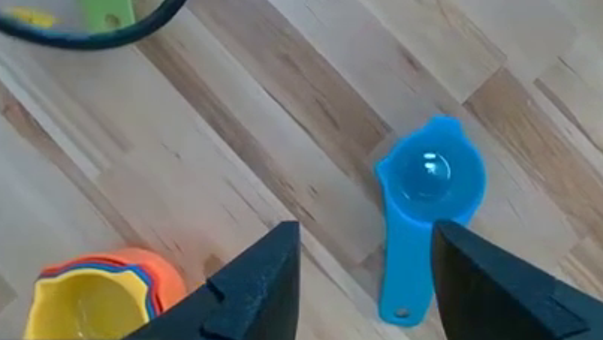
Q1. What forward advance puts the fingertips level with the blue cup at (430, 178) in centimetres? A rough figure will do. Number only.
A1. 19

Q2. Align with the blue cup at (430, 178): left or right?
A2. right

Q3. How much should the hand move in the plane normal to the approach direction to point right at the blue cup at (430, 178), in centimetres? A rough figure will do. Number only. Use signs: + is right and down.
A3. 6, 7

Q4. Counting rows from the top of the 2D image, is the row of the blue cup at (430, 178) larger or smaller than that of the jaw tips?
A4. smaller

